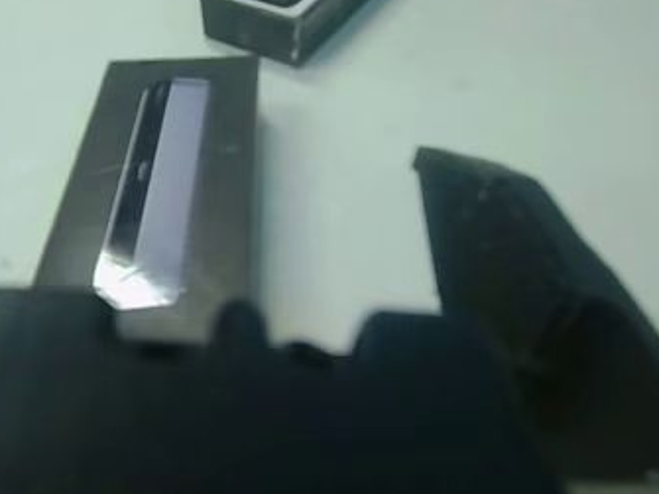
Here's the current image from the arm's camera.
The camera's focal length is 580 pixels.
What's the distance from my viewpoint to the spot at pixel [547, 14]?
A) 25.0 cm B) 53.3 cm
A) 25.0 cm
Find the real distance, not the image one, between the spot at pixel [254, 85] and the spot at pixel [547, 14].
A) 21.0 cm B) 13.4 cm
B) 13.4 cm
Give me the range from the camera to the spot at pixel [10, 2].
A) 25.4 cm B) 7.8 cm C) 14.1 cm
A) 25.4 cm
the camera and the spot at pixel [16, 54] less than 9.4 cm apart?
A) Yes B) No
B) No
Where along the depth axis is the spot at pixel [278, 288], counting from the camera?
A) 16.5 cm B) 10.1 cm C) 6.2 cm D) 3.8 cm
A) 16.5 cm
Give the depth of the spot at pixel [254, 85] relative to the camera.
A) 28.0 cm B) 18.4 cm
B) 18.4 cm
